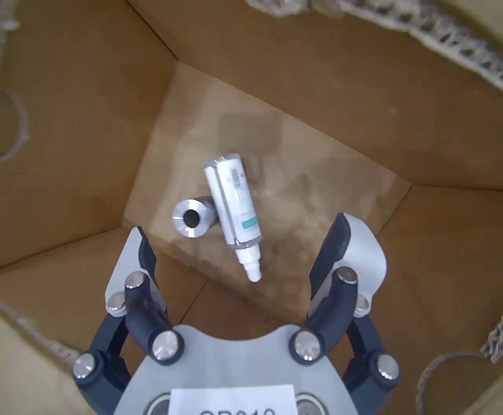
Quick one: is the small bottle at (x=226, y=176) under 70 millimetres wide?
yes
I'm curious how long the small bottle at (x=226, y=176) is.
144 millimetres
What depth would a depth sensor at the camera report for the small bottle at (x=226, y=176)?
191 millimetres
